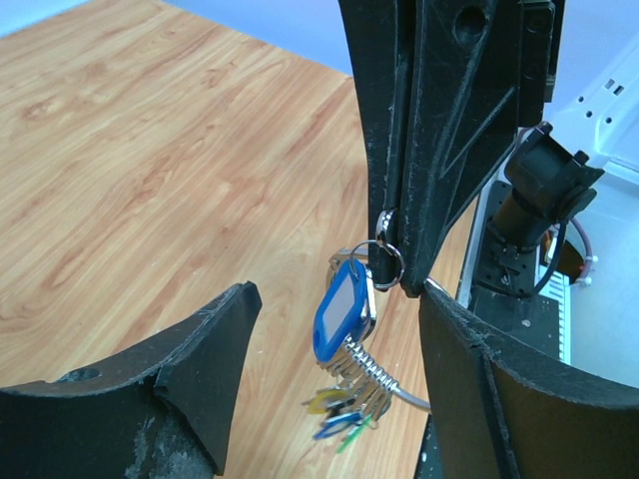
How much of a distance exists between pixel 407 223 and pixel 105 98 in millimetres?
580

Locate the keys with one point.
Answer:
[355, 397]

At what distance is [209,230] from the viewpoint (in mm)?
472

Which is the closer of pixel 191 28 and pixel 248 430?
pixel 248 430

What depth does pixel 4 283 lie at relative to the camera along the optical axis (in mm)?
392

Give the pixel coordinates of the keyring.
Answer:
(383,225)

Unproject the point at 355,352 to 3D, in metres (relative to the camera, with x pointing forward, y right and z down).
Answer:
(0.130, 0.011, 0.034)

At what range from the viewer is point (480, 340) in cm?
9.4

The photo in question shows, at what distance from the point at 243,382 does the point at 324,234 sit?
195 millimetres

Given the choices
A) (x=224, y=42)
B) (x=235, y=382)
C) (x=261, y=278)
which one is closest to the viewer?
(x=235, y=382)

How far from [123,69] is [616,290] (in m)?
0.731

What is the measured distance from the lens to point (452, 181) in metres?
0.145

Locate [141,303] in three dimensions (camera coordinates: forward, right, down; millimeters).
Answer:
(403, -164, 60)

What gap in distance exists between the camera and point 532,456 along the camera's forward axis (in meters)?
0.061

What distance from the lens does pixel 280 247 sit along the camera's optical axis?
47.4cm

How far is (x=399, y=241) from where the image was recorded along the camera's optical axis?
5.25 inches

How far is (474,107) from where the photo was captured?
142 mm

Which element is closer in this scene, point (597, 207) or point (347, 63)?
point (597, 207)

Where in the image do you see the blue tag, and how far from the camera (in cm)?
(342, 311), 13.6 cm

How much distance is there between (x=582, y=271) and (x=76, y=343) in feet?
1.822
